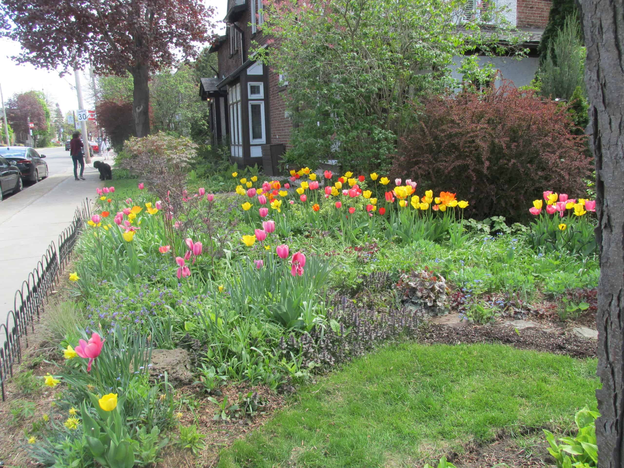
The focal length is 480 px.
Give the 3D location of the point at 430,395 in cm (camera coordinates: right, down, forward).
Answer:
(69, 94, 279)

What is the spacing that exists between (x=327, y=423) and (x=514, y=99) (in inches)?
214

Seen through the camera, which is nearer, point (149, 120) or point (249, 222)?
point (249, 222)

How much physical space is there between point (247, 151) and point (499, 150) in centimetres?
1289

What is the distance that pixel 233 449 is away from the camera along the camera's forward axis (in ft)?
8.23

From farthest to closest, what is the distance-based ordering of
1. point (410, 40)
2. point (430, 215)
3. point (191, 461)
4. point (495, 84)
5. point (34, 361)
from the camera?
point (495, 84)
point (410, 40)
point (430, 215)
point (34, 361)
point (191, 461)

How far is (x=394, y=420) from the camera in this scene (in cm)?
259

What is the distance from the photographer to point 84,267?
4.62m

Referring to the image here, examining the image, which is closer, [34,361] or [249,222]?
[34,361]

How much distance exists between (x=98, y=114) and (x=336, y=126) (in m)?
24.3

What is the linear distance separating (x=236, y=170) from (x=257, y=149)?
4.03 meters

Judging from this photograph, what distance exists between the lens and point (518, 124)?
612 centimetres

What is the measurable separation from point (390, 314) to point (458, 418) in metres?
1.35

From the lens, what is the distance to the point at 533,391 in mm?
2717

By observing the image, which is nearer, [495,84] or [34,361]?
[34,361]

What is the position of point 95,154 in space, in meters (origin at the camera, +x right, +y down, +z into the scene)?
(-23.72, -8.65, 52.44)

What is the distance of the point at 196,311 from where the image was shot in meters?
3.48

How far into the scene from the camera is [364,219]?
6105 millimetres

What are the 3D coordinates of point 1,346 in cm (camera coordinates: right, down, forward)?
(-249, 90, 383)

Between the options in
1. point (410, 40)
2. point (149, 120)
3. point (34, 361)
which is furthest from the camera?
point (149, 120)

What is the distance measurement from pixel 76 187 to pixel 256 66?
7.47 metres

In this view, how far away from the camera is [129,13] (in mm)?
17594

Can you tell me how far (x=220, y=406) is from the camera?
2.85 m
